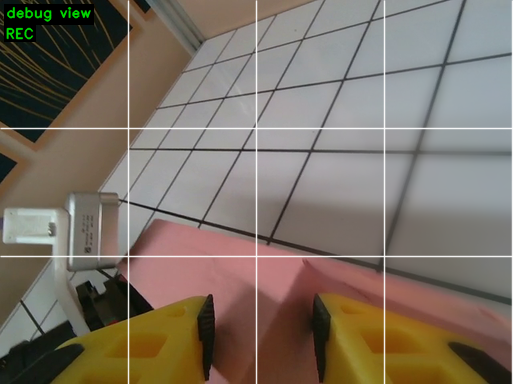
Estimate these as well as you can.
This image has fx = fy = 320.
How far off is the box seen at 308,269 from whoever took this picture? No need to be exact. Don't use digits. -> nine centimetres
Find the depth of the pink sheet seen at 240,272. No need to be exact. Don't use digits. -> eleven centimetres
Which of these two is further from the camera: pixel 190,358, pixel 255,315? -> pixel 255,315
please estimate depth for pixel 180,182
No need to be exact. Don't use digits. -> forty-two centimetres
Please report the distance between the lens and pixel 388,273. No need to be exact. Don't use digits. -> twenty-one centimetres
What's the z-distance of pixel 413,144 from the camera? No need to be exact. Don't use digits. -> twenty-six centimetres
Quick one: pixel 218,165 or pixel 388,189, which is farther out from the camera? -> pixel 218,165
